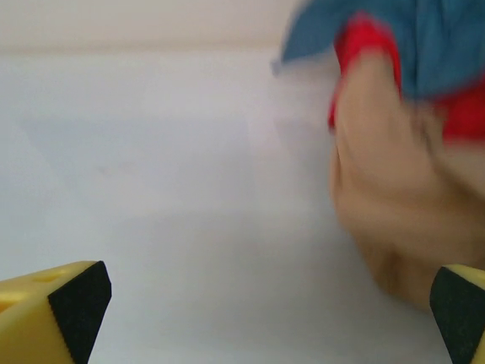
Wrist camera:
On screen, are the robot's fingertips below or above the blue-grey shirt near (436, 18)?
below
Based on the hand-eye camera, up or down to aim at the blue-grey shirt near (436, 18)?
up
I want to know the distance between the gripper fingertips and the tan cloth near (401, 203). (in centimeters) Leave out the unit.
8.5
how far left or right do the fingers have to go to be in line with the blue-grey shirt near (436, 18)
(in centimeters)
11.2 right
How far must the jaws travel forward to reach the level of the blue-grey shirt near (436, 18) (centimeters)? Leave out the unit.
17.2
